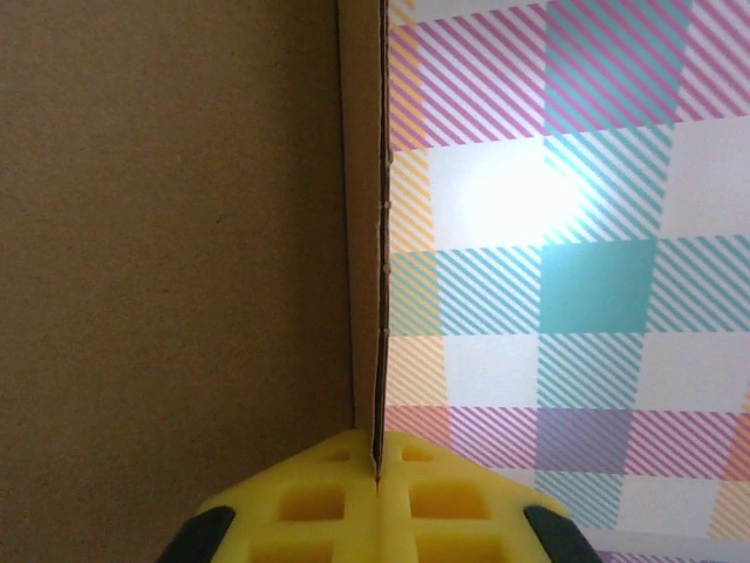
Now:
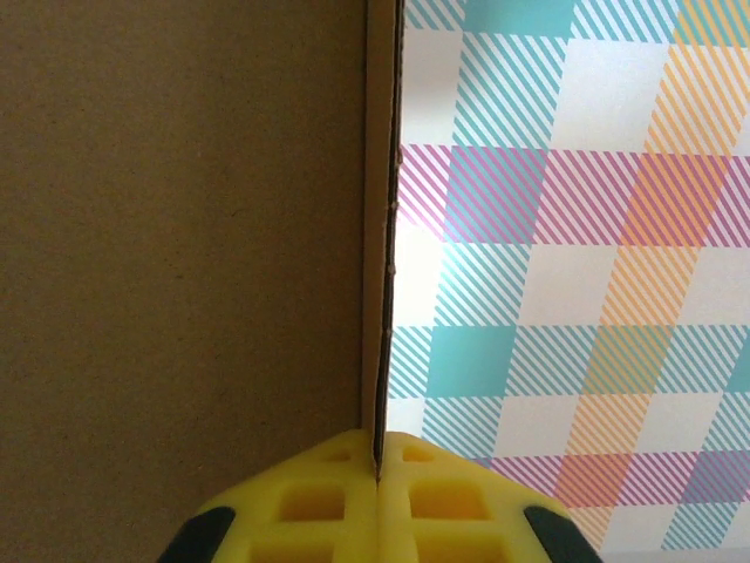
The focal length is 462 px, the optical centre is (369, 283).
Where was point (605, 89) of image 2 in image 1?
out of view
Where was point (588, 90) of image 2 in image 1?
out of view
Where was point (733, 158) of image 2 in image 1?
out of view
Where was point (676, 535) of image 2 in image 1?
out of view
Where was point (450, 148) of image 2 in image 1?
[544, 5]
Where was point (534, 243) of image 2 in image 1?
[679, 121]
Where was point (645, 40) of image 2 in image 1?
out of view
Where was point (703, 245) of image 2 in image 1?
out of view
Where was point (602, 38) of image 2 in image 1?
out of view
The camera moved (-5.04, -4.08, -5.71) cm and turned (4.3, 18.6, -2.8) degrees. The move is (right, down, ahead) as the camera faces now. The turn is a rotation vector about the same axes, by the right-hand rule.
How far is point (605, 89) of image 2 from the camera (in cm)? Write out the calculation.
Match in image 1: out of view, so can't triangulate
Estimated depth ~ 38.8 cm
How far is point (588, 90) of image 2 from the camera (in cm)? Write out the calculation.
Match in image 1: out of view, so can't triangulate
Estimated depth ~ 38.7 cm
